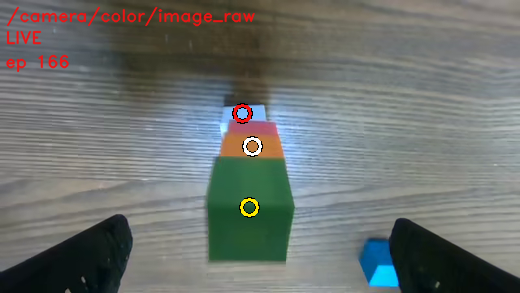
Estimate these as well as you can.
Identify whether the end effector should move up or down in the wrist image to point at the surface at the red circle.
up

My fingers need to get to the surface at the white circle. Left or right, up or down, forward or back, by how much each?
left 0.1 inches, up 0.9 inches, forward 0.9 inches

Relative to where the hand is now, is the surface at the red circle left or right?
left

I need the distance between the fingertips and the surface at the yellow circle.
about 0.9 inches

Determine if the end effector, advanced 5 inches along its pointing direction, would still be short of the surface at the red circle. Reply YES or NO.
NO

